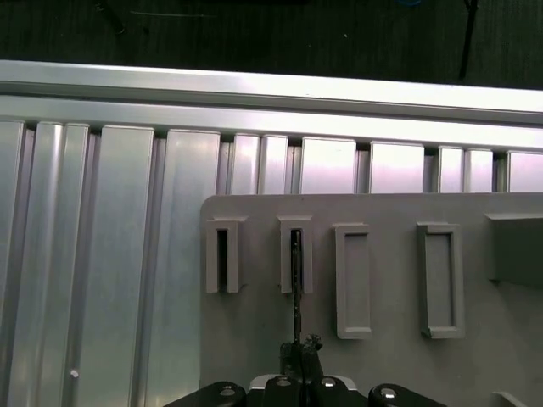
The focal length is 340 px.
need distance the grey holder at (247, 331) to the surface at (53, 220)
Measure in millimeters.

Just about 128 mm.

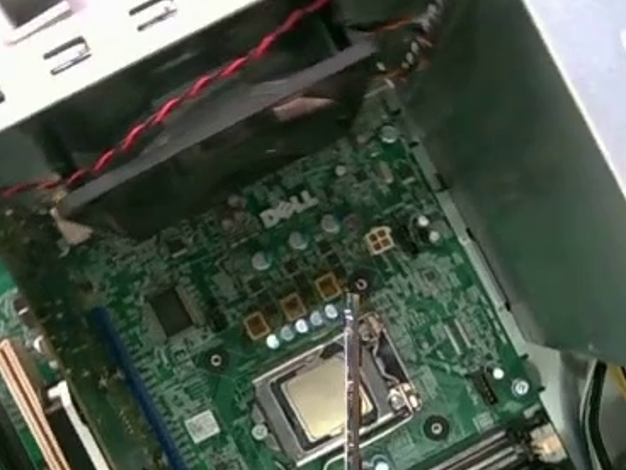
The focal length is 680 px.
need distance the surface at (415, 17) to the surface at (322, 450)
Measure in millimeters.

Just about 186 mm.

